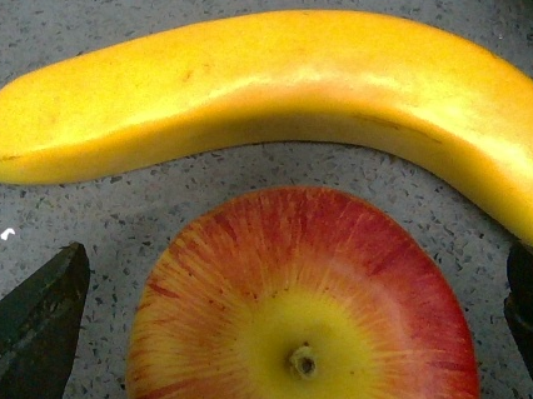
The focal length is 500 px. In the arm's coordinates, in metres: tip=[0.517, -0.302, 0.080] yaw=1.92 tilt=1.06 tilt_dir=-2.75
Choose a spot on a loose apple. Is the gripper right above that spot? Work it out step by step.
Loose apple: at (344, 265)
Going straight down, the gripper lands at: (287, 251)
Gap right in the image ~ 0.009 m
Gap up in the image ~ -0.008 m
Image right, in the arm's axes = (cos(yaw), sin(yaw)) = (cos(1.92), sin(1.92)) = (-0.342, 0.940)
Image up, in the arm's axes = (-sin(yaw), cos(yaw)) = (-0.940, -0.342)
Move = gap right * image right + gap up * image up = 0.009 * (-0.342, 0.940) + (-0.008) * (-0.940, -0.342) = (0.004, 0.011) m
New position = tip + move = (0.517, -0.302) + (0.004, 0.011) = (0.521, -0.291) m
Length of the move = sqrt(0.004**2 + 0.011**2) = 0.012 m
Lined up (within 0.02 m)? 0.012 < 0.02, so yes
